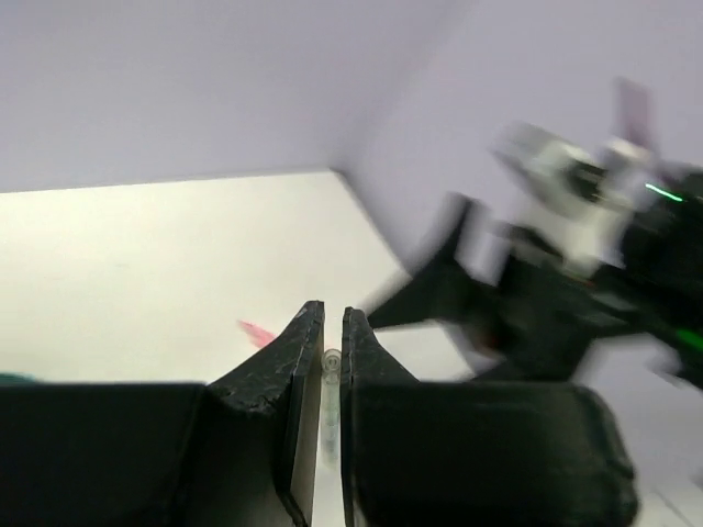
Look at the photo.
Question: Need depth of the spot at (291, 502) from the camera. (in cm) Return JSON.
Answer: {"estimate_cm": 7.2}

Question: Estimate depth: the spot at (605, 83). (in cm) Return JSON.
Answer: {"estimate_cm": 64.6}

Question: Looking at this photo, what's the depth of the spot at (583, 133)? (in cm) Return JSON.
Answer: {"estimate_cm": 68.1}

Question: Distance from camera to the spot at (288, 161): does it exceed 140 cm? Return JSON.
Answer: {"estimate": false}

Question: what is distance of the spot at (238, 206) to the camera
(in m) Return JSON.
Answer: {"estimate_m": 0.778}

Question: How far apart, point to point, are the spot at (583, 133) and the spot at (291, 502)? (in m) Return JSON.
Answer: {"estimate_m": 0.762}

